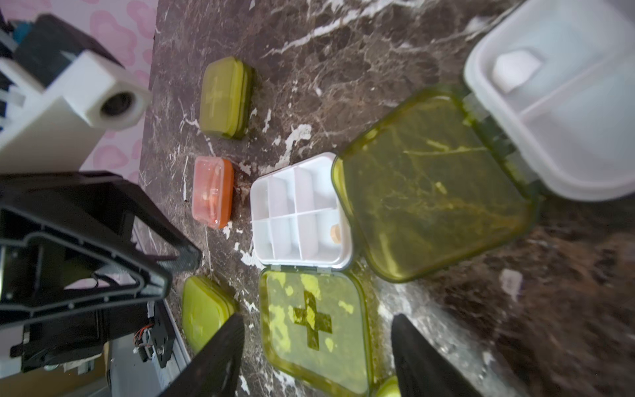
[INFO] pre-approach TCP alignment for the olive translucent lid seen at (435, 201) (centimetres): right: 5.9 and up: 3.7
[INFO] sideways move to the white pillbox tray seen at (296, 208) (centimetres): left: 1.3
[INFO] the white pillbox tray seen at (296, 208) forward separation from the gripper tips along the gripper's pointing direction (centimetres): 6.6
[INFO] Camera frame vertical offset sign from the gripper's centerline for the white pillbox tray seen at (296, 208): up
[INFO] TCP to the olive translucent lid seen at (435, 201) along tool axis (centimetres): 3.6
